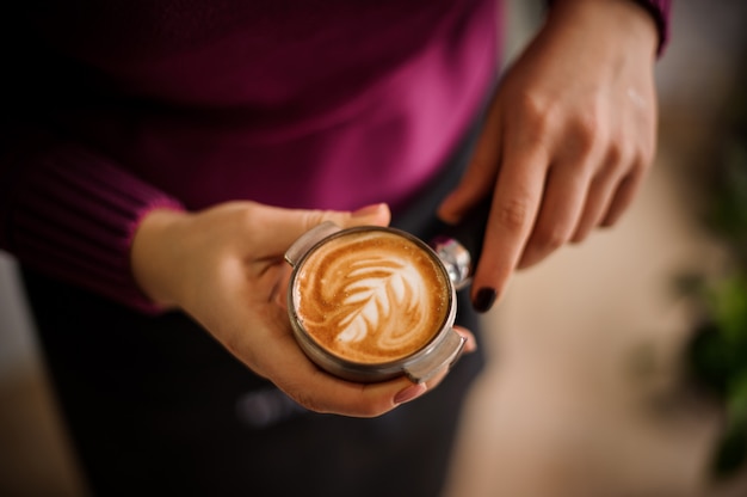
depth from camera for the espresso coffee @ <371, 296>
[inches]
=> About 15.4 in.
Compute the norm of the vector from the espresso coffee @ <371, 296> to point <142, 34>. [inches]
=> About 5.4 in.
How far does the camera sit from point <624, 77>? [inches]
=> About 16.6 in.
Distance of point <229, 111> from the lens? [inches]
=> About 17.0 in.
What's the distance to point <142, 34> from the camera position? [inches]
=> About 15.3 in.
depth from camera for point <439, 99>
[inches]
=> About 19.0 in.
